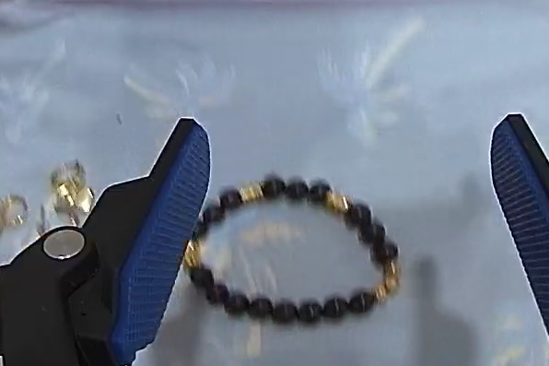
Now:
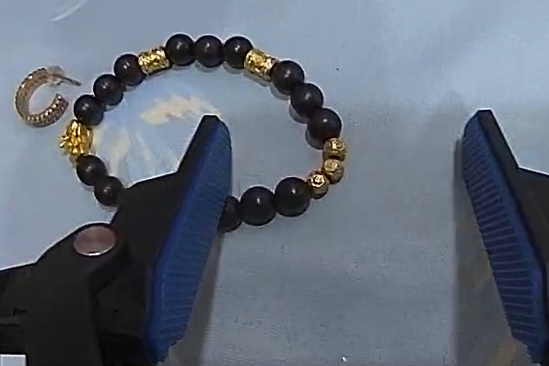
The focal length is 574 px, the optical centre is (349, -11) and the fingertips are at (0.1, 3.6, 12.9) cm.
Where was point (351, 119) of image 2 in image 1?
[405, 248]
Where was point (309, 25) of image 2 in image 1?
[375, 173]
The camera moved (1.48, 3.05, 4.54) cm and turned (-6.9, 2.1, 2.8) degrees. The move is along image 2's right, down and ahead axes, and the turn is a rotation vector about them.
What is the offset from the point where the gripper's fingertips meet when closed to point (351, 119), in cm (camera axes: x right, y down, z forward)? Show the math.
Same point in image 1: (405, 248)
Lens distortion: too large to triangulate
Depth ≈ 13.4 cm
Right of the camera = (x - centre x) · depth / focal length = (351 - 349) · 13.4 / 574 = 0.0 cm
Down from the camera = (y - centre y) · depth / focal length = (119 - (-11)) · 13.4 / 574 = 3.0 cm
From the fingertips = (right, down, depth) - fingertips = (0.0, 3.0, 13.4) - (0.1, 3.6, 12.9) = (-0.1, -0.6, 0.5) cm
If I closed now, would that point be between the fingertips? maybe
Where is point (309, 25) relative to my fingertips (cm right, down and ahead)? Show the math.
Same point in image 1: (375, 173)
Lens distortion: too large to triangulate
Depth ≈ 15.2 cm
Right of the camera = (x - centre x) · depth / focal length = (309 - 349) · 15.2 / 574 = -1.1 cm
Down from the camera = (y - centre y) · depth / focal length = (25 - (-11)) · 15.2 / 574 = 1.0 cm
From the fingertips = (right, down, depth) - fingertips = (-1.1, 1.0, 15.2) - (0.1, 3.6, 12.9) = (-1.2, -2.6, 2.3) cm
If I closed now, would that point be between the fingertips? no
